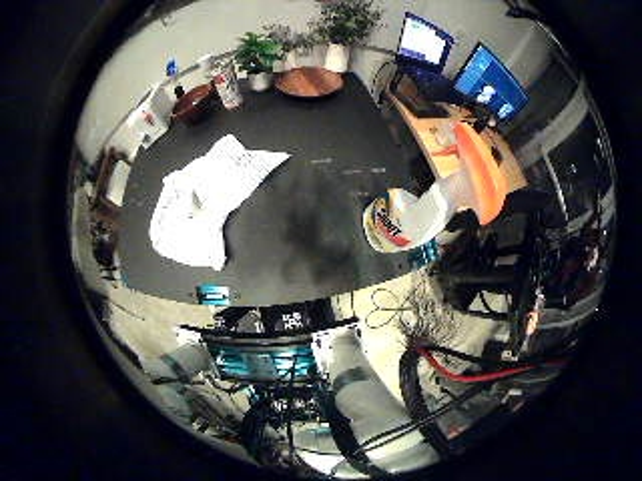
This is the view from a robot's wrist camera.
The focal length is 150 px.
what is distance of pixel column 241, row 273 to the camera
Round it.
26 centimetres
camera to pixel column 307, row 335 distance pls
Round it.
30 centimetres
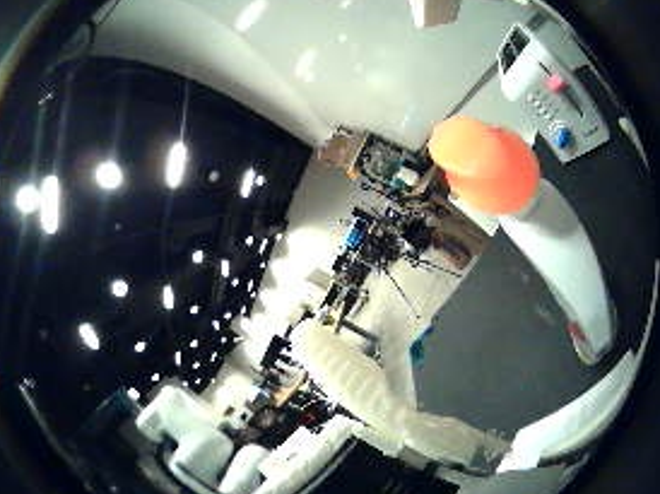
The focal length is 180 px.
what is distance of pixel column 244, row 234 to the camera
Round it.
527 centimetres
camera to pixel column 396, row 102 distance pls
Round it.
97 centimetres
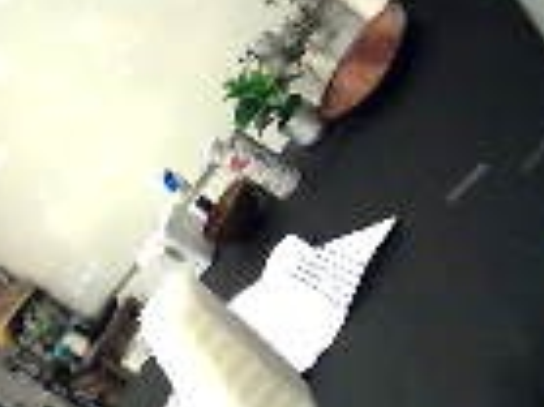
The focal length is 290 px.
what is distance of pixel column 91, row 185 to the camera
Round it.
117 centimetres
camera to pixel column 76, row 154 distance pls
Round it.
106 centimetres
